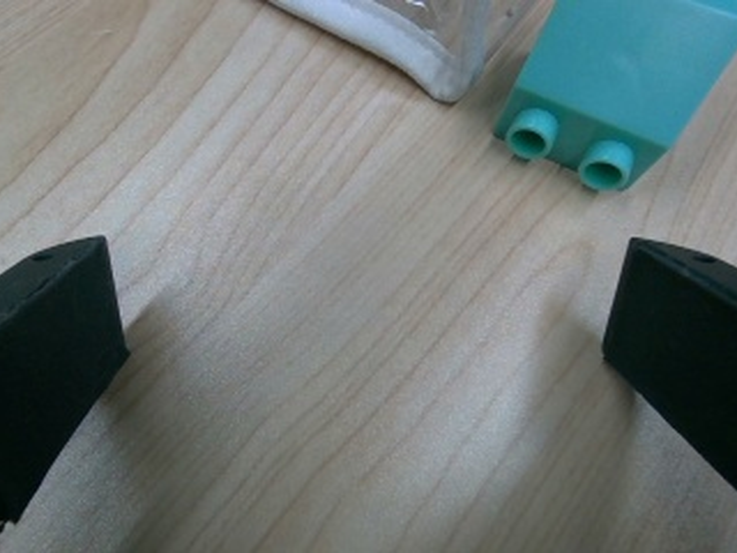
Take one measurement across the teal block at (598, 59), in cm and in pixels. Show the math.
Real size ≈ 3.2 cm
Endpoints: (543, 32), (697, 109)
Size in pixels = √((697 − 543)² + (109 − 32)²) = 172 px
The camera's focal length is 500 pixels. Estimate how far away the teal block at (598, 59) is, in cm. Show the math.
Depth = focal length × real size / size in pixels = 500 × 3.2 / 172 = 9.3 cm
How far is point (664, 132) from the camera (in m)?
0.094
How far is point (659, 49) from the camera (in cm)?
9.0
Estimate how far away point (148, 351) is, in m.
0.094
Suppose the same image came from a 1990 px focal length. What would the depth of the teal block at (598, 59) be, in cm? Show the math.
Depth = focal length × real size / size in pixels = 1990 × 3.2 / 172 = 37.0 cm
